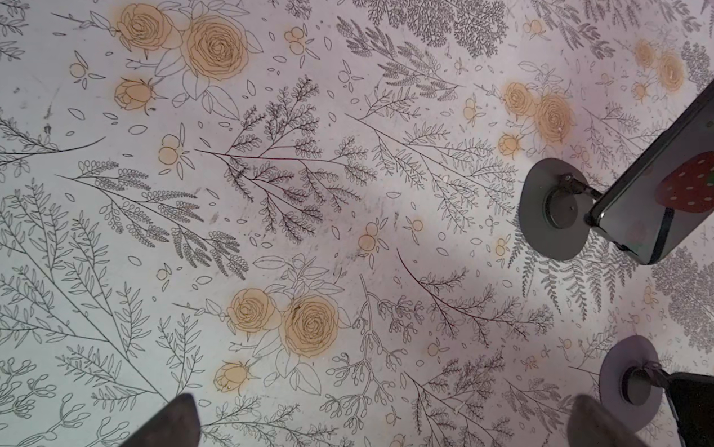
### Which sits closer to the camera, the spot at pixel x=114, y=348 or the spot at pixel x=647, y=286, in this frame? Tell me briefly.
Closer: the spot at pixel x=114, y=348

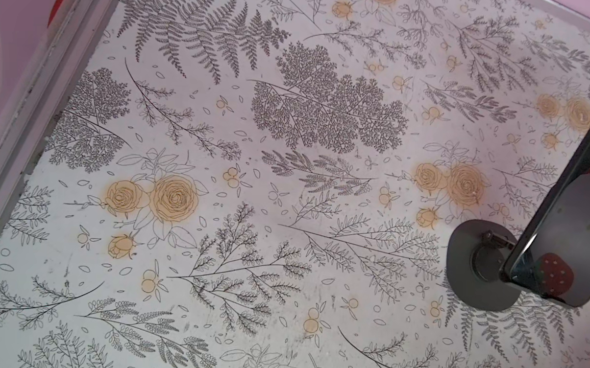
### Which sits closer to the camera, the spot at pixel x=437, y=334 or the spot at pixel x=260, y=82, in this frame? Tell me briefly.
Closer: the spot at pixel x=437, y=334

